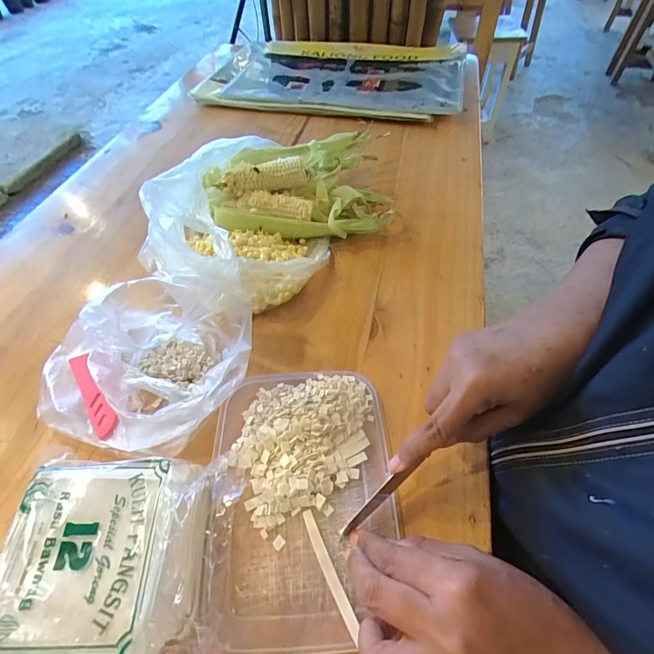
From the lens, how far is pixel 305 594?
0.25m

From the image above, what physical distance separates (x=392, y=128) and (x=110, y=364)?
539mm

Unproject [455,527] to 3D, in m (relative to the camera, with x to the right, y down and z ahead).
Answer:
(0.093, 0.144, 0.277)

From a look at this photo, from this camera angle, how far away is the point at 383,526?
0.28 m

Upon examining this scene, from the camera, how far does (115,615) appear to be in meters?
0.21

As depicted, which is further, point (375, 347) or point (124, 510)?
point (375, 347)

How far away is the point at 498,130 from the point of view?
1969mm

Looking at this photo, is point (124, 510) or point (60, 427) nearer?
point (124, 510)

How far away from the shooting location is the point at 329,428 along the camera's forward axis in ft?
1.02

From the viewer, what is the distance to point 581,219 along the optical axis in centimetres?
164.8

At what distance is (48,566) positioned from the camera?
0.747 feet

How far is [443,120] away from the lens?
24.20 inches

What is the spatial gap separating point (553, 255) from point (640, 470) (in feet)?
5.08

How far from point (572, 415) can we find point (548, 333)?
5.5 cm

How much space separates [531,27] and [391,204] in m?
2.50

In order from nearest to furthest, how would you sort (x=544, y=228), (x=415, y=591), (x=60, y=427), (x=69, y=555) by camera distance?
(x=415, y=591) → (x=69, y=555) → (x=60, y=427) → (x=544, y=228)

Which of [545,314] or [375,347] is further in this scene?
[375,347]

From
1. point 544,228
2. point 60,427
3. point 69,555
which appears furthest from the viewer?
point 544,228

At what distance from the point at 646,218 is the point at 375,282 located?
9.15 inches

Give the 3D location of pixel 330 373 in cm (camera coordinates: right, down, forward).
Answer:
(0.3, 4.2, 34.7)

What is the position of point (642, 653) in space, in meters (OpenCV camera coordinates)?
(0.145, 0.150, 0.176)

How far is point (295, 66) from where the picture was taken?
763mm

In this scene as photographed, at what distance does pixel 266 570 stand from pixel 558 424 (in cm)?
21.9
